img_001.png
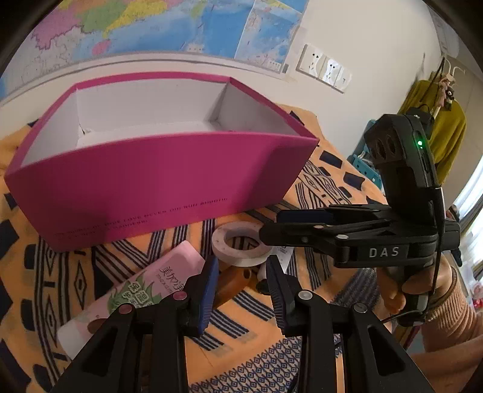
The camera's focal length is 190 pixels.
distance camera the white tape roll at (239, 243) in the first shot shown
~192 millimetres
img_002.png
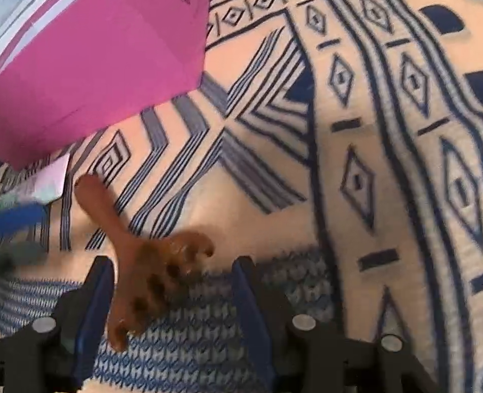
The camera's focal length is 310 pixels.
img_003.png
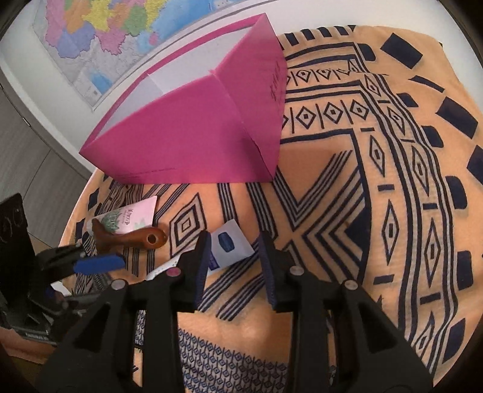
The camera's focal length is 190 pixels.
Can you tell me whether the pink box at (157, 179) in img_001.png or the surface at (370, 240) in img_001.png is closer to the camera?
the surface at (370, 240) in img_001.png
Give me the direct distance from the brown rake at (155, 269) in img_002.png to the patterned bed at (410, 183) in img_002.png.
~117 millimetres
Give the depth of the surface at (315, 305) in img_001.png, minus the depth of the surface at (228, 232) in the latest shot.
-74 millimetres
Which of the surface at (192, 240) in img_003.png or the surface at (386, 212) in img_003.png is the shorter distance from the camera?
the surface at (386, 212) in img_003.png
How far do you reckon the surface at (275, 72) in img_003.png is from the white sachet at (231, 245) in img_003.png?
~193 millimetres
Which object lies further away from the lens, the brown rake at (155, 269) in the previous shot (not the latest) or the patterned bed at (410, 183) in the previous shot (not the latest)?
the brown rake
